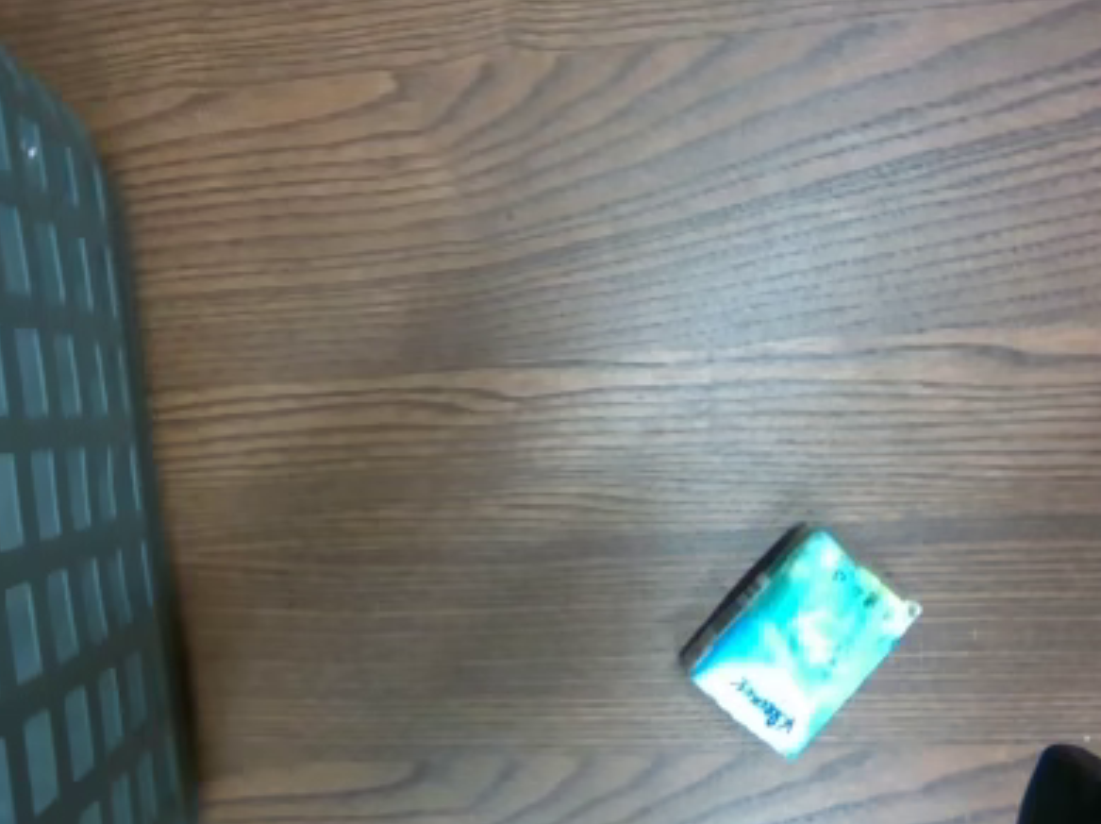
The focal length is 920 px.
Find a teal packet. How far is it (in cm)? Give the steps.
Location: (799, 635)
Opposite edges: (732, 716), (858, 567)
Size in pixels = √((858 − 732)² + (716 − 567)²) = 195 px
Physical size ≈ 7.2 cm
Distance from the camera = focal length × physical size ÷ size in pixels = 920 × 7.2 ÷ 195 = 34.0 cm
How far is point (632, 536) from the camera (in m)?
0.368
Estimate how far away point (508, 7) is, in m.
0.358
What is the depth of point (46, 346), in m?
0.278
